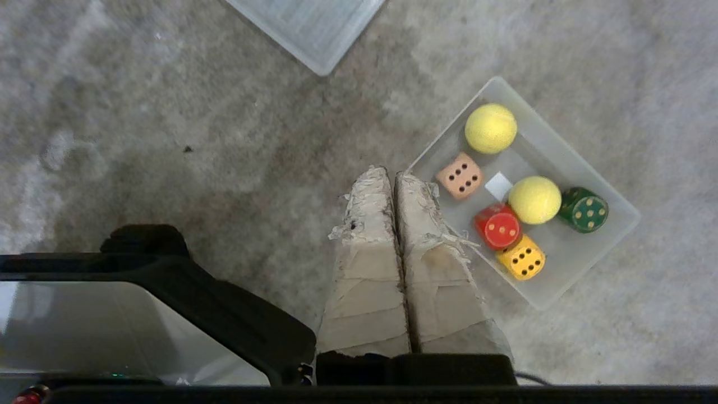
Taking depth into account, the small white sticker located at (498, 186) and the surface at (527, 243) are 8.9 cm apart.
Between the surface at (172, 350) and the small white sticker located at (498, 186), the more distant from the lens is the small white sticker located at (498, 186).
The direct distance between the surface at (249, 104) and the surface at (499, 182) works out to 37.6 cm.
The camera sees the surface at (249, 104) at a depth of 51.7 cm.
The depth of the surface at (527, 243) is 48.0 cm.
Out of the surface at (531, 195) and the surface at (95, 229), the one further from the camera is the surface at (95, 229).
The real-world distance between the surface at (518, 65) and the surface at (172, 350) is approximately 53.0 cm.
